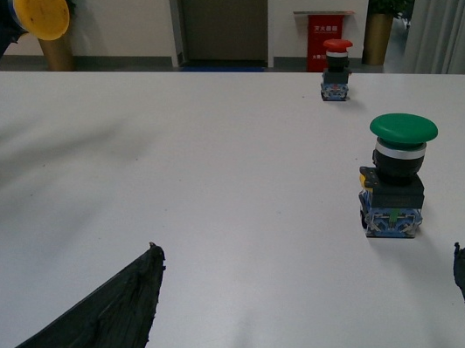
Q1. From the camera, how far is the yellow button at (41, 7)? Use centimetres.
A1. around 24.4cm

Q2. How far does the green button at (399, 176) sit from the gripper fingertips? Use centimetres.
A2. around 13.3cm

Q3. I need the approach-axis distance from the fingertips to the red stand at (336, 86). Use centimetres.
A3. around 39.4cm

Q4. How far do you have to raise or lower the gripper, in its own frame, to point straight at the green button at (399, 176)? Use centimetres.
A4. down 3.5cm

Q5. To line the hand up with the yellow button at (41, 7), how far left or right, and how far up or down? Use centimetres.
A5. left 17.4cm, then up 5.3cm

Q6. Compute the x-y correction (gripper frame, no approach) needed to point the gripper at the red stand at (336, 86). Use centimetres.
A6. right 7.4cm, then down 5.7cm

